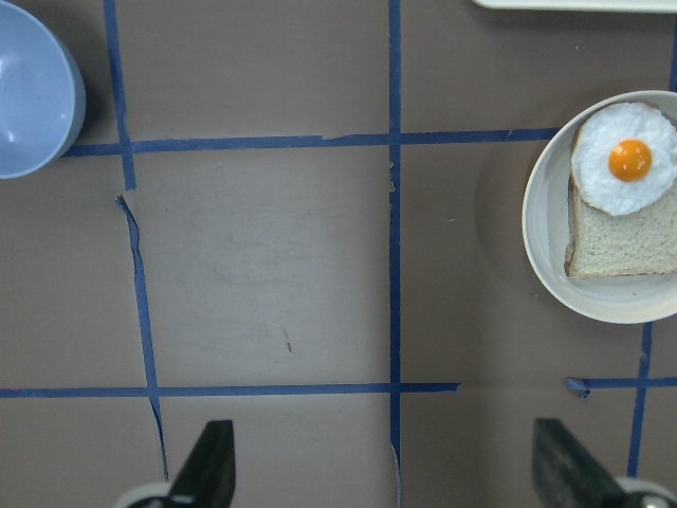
Between the point at column 477, row 443 and the point at column 549, row 23, the one more in the foreground is the point at column 549, row 23.
Measured point to point, the point at column 441, row 182 and the point at column 477, row 443 are 27 cm apart.
The point at column 441, row 182 appears at a camera distance of 44 cm.
The camera is separated from the point at column 511, row 316 by 47 cm.
